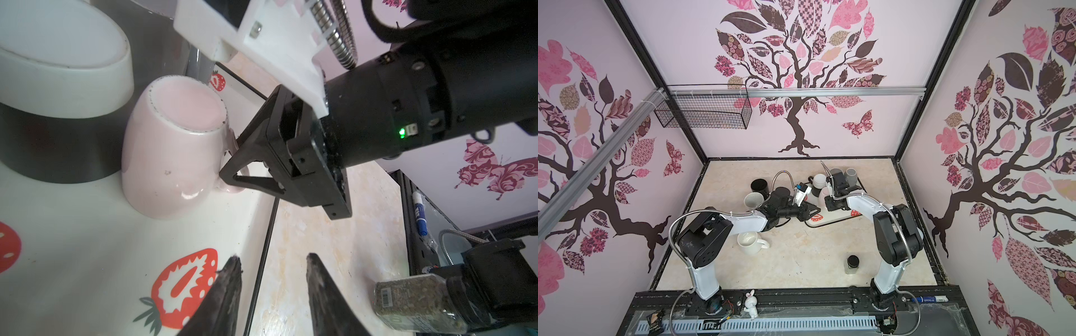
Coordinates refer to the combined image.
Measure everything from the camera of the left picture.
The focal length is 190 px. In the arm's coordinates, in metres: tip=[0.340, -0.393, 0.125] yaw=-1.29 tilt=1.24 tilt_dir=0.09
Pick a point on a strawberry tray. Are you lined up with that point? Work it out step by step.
Strawberry tray: at (73, 232)
Spot straight below the gripper: (209, 299)
Gap right in the image ≈ -0.110 m
Gap up in the image ≈ 0.032 m
Image right, in the arm's axes = (cos(yaw), sin(yaw)) = (cos(-1.29), sin(-1.29)) = (0.277, -0.961)
Image up, in the arm's axes = (-sin(yaw), cos(yaw)) = (0.961, 0.277)
Move = gap right * image right + gap up * image up = -0.110 * (0.277, -0.961) + 0.032 * (0.961, 0.277) = (0.000, 0.115) m
New position = tip + move = (0.340, -0.393) + (0.000, 0.115) = (0.340, -0.278) m
Distance to move = sqrt(0.000^2 + 0.115^2) = 0.115 m
Lined up (within 0.02 m)? 0.115 >= 0.02, so no
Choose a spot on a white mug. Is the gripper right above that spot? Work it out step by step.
White mug: at (58, 73)
Spot straight below the gripper: (209, 299)
Gap right in the image ≈ -0.122 m
Gap up in the image ≈ 0.070 m
Image right, in the arm's axes = (cos(yaw), sin(yaw)) = (cos(-1.29), sin(-1.29)) = (0.277, -0.961)
Image up, in the arm's axes = (-sin(yaw), cos(yaw)) = (0.961, 0.277)
Move = gap right * image right + gap up * image up = -0.122 * (0.277, -0.961) + 0.070 * (0.961, 0.277) = (0.033, 0.137) m
New position = tip + move = (0.340, -0.393) + (0.033, 0.137) = (0.373, -0.256) m
Distance to move = sqrt(0.033^2 + 0.137^2) = 0.141 m
Lined up (within 0.02 m)? 0.141 >= 0.02, so no
